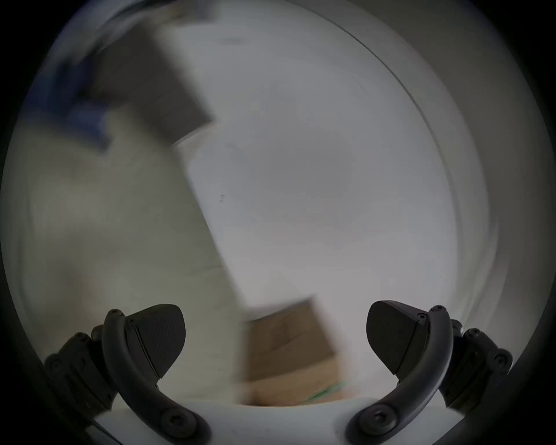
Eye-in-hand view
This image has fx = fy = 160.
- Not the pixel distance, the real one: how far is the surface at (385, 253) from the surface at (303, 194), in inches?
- 35.5 inches.
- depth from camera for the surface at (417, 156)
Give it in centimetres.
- 130.9 centimetres.
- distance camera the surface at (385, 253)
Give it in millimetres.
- 1240 millimetres.
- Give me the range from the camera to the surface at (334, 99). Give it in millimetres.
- 1191 millimetres.
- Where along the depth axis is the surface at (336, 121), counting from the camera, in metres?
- 1.189 metres.
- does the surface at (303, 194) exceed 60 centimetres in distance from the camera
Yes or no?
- Yes.
